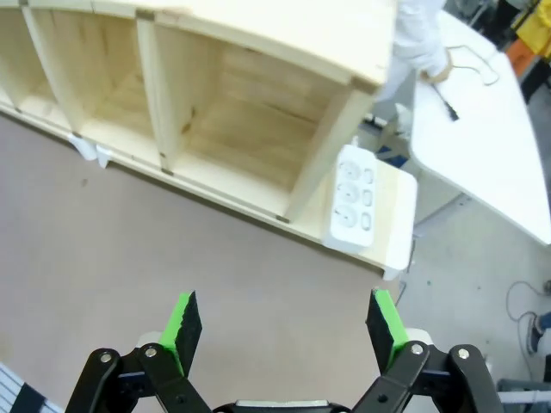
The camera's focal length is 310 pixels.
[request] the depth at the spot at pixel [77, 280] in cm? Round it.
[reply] 41
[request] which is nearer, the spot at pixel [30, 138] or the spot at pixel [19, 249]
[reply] spot at pixel [19, 249]
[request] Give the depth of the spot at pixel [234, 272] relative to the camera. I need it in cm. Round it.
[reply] 48
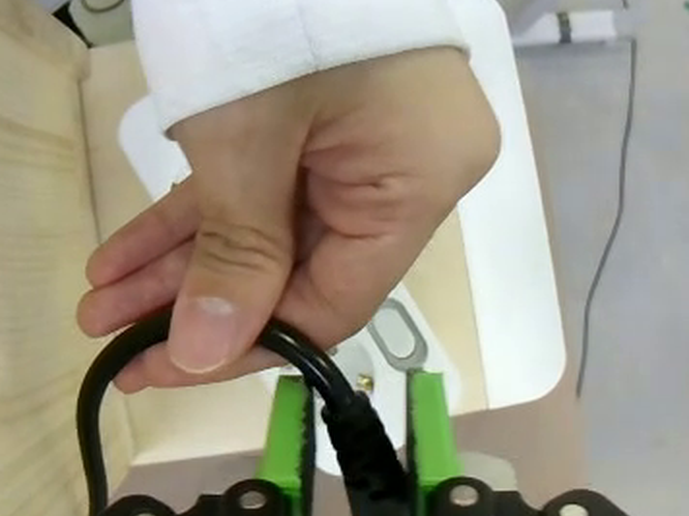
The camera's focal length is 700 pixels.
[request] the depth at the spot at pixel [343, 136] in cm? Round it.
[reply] 15
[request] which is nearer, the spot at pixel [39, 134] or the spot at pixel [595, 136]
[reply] spot at pixel [39, 134]
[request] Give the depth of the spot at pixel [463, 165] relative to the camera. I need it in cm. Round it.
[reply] 15
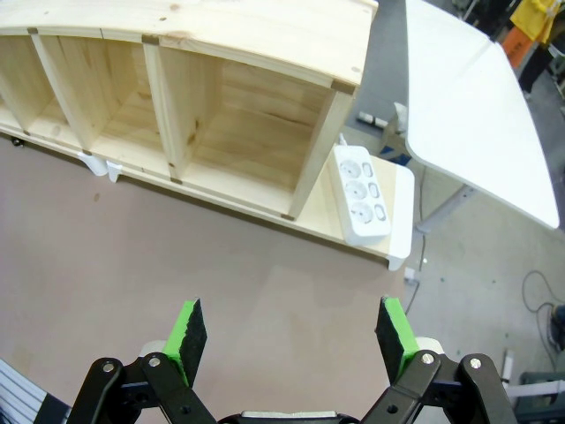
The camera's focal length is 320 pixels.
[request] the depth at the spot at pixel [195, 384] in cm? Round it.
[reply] 42
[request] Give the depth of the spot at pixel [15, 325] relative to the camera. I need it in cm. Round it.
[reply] 39
